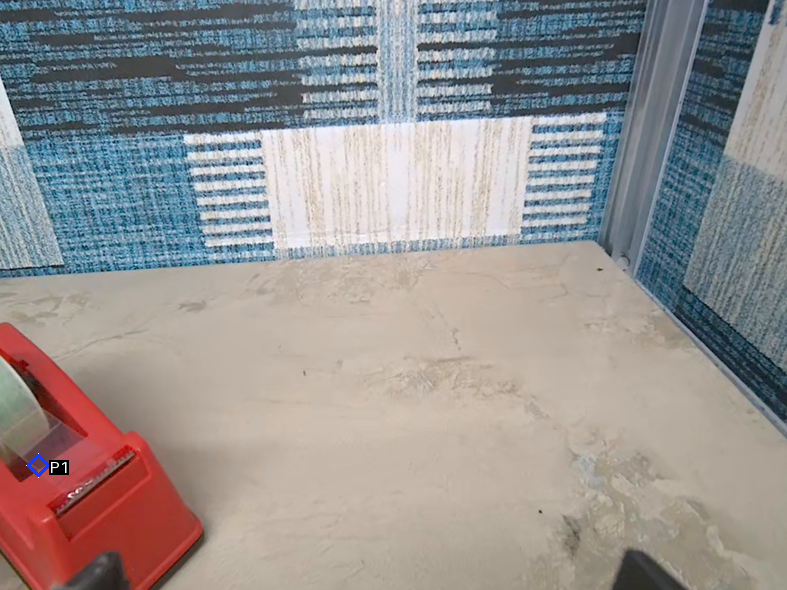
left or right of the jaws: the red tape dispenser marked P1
left
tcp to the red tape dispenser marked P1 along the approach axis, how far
9.4 centimetres
